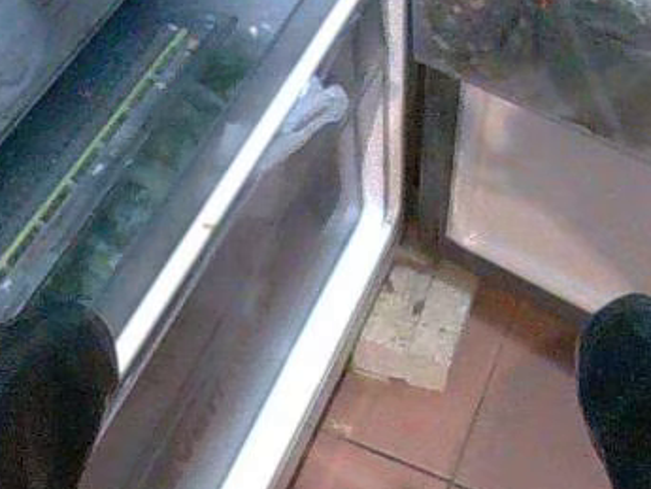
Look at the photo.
Input: What's the distance to the point at 165,25 from the camera position? Use a full sentence.
Output: The image puts the point at 165,25 at a depth of 476 millimetres.
Input: Estimate the distance between the camera and the point at 233,76. Use a full sentence.
Output: Along the camera's viewing axis, the point at 233,76 is 455 millimetres out.
Input: Which is closest to the camera between the point at 33,469 and the point at 551,308? Use a full sentence.
Output: Comparing the point at 33,469 with the point at 551,308, the nearer to the camera is the point at 33,469.
Input: I need to know: is the point at 72,255 over 180 millimetres from the camera? Write 1 for yes and 0 for no.
Output: 1
Input: closest to cam between the point at 517,46 and the point at 321,278? Use a full sentence.
Output: Of the point at 321,278 and the point at 517,46, the one nearer the lens is the point at 517,46.
Input: From the point at 321,278, how far is the point at 165,25? Use a full sentence.
Output: distance from the point at 321,278 to the point at 165,25 is roughly 251 millimetres
Input: Any idea how far the point at 72,255 is from the point at 33,469? Use a full sentence.
Output: The distance separating the point at 72,255 and the point at 33,469 is roughly 319 millimetres.
